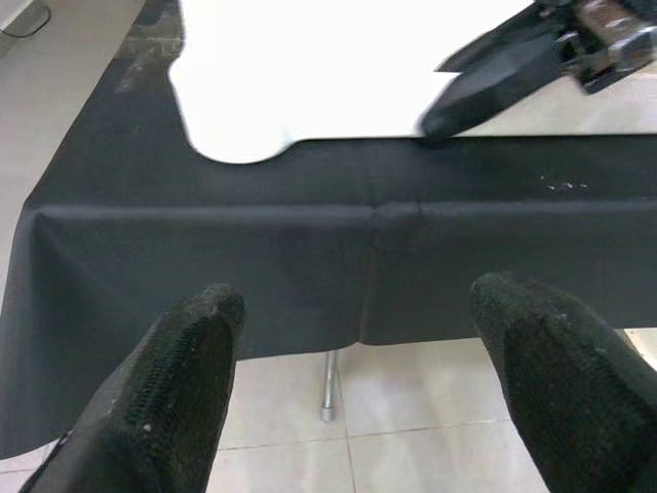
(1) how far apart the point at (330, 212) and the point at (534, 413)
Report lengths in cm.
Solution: 15.1 centimeters.
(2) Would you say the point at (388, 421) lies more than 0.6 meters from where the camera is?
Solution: Yes.
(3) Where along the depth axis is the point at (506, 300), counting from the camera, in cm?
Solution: 8.4 centimeters.
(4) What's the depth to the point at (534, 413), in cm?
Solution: 7.5 centimeters.
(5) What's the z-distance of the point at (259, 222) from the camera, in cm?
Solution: 21.2 centimeters.
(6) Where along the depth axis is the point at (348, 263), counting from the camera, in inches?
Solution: 9.2 inches.
